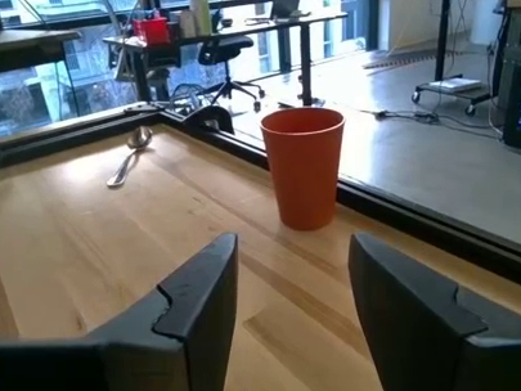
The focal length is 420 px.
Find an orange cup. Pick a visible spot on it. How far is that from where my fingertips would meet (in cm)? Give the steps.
Where the fingertips would meet: at (300, 249), depth ≈ 10.9 cm
Orange cup: at (305, 144), depth ≈ 36.1 cm
Ahead = object depth - fingertip depth = 36.1 - 10.9 = 25.2 cm
Right of the fingertips ≈ 2.8 cm
Down from the fingertips ≈ -4.8 cm
Straight-line distance = sqrt(ahead^2 + right^2 + down^2) = sqrt(25.2^2 + 2.8^2 + (-4.8)^2) = 25.8 cm
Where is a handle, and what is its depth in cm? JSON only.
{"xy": [118, 179], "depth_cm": 56.1}
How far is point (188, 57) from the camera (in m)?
3.56
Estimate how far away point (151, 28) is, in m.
2.23
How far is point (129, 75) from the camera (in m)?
2.81
